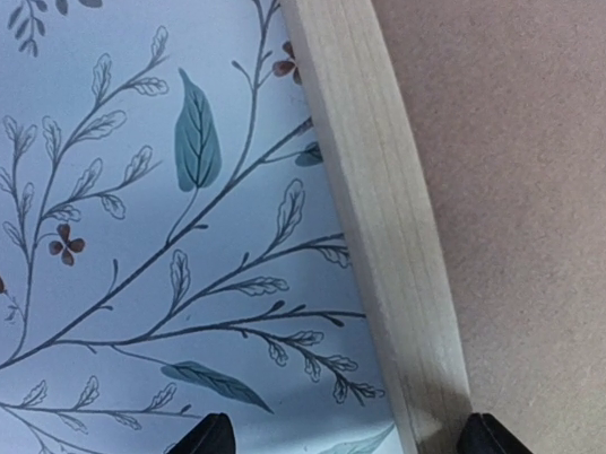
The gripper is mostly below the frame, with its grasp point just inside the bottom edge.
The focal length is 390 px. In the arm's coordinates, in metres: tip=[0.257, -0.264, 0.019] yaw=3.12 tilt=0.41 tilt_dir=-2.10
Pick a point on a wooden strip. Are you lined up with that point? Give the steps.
Wooden strip: pixel (345, 66)
Where the gripper would land: (336, 402)
Offset right in the image ~ -0.001 m
Offset up in the image ~ 0.094 m
Image right, in the arm's axes = (cos(yaw), sin(yaw)) = (cos(3.12), sin(3.12)) = (-1.000, 0.022)
Image up, in the arm's axes = (-sin(yaw), cos(yaw)) = (-0.022, -1.000)
Move = offset right * image right + offset up * image up = -0.001 * (-1.000, 0.022) + 0.094 * (-0.022, -1.000) = (-0.001, -0.094) m
Target = tip + move = (0.257, -0.264) + (-0.001, -0.094) = (0.256, -0.358) m
Distance to move = sqrt((-0.001)**2 + (-0.094)**2) = 0.094 m
Lined up (within 0.02 m)? 0.094 >= 0.02, so no
